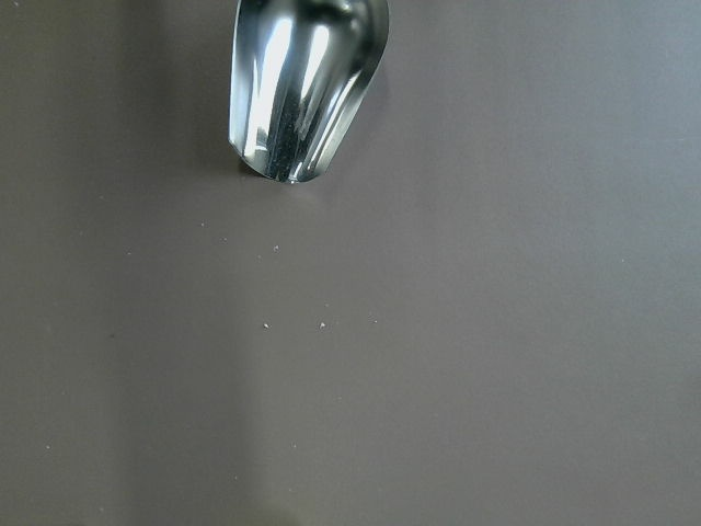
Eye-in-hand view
viewer distance to the surface at (319, 422): 0.358 meters
distance from camera to the metal scoop near (308, 82): 0.335 meters
direct distance the surface at (319, 422)–the metal scoop near (308, 82): 0.233 meters
the surface at (611, 488) ↔ the surface at (329, 453) distance: 0.208 meters
the surface at (329, 453) z distance from camera: 0.359 meters
estimated depth of the surface at (405, 416): 0.361 meters
lens-to-surface at (160, 105) distance: 0.353 meters
